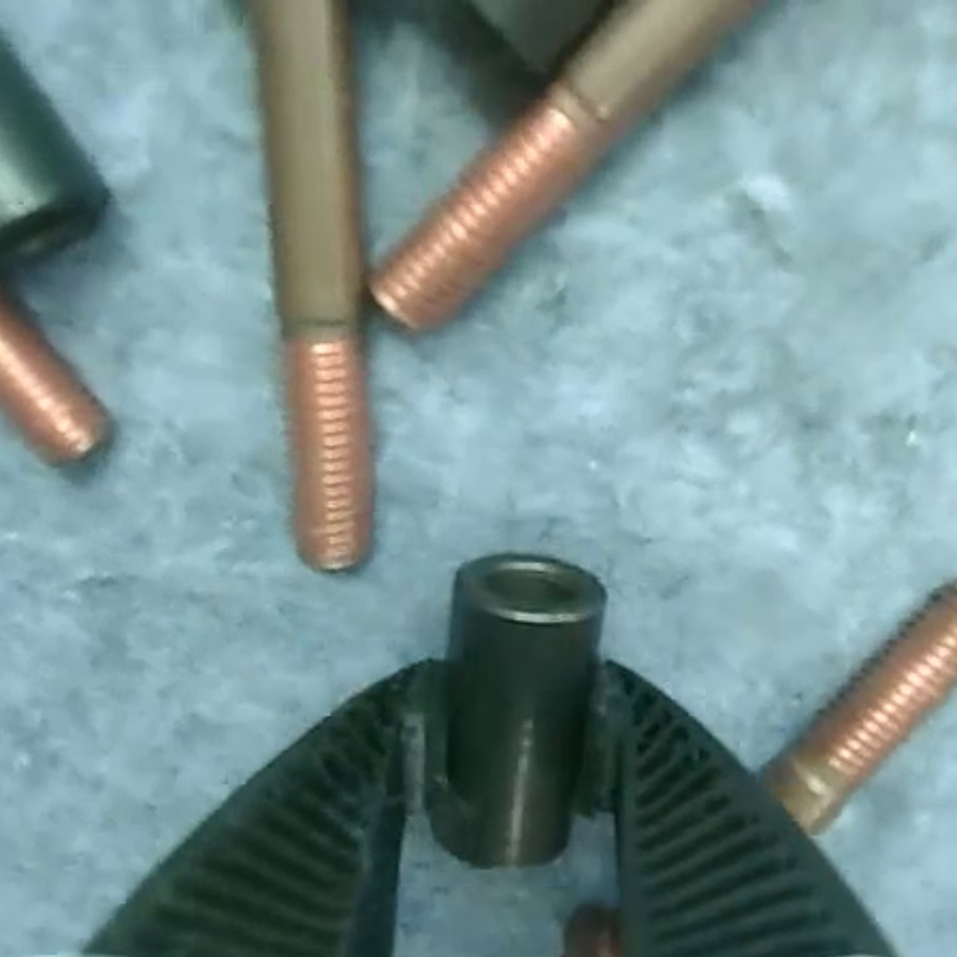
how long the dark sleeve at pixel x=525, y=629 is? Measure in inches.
About 1.4 inches, I think.
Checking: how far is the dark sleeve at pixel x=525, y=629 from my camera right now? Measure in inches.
Depth: 4.0 inches.
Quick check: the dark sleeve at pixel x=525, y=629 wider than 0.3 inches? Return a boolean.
true
